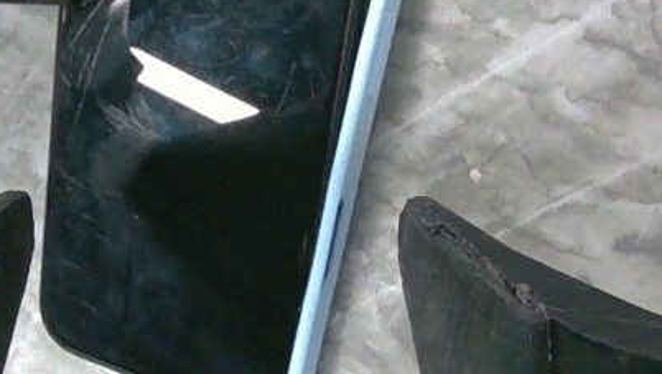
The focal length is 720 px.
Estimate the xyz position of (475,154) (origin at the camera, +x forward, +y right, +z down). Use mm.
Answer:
(152, 29, -7)

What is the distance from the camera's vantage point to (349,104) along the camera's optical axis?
144mm

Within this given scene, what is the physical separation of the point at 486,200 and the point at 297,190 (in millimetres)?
39

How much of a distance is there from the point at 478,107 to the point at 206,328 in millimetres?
78

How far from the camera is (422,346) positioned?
5.38 inches

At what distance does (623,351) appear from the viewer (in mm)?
71

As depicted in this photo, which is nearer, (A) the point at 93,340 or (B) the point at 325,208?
(B) the point at 325,208

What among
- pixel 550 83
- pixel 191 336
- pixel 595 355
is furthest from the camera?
pixel 191 336

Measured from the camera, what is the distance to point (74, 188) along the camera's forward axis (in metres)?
0.170

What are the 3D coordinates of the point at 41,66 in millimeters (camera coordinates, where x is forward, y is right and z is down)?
(191, -81, -34)

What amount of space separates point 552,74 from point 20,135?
0.144m

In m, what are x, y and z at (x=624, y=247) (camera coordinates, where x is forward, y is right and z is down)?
(0.145, 0.055, 0.011)

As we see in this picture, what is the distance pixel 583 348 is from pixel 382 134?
88 millimetres

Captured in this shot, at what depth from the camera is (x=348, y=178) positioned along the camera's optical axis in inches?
5.93

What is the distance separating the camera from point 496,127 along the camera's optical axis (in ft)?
0.490

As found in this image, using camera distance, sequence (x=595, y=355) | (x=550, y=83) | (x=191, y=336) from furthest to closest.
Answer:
(x=191, y=336)
(x=550, y=83)
(x=595, y=355)

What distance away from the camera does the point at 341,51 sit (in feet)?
0.463

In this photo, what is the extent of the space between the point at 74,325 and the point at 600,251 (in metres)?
0.123

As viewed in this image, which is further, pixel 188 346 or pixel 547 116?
pixel 188 346

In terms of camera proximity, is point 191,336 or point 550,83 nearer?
point 550,83

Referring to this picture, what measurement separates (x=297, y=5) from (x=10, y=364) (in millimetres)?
148

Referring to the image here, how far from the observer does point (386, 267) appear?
16.3cm

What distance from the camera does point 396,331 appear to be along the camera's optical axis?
0.165m
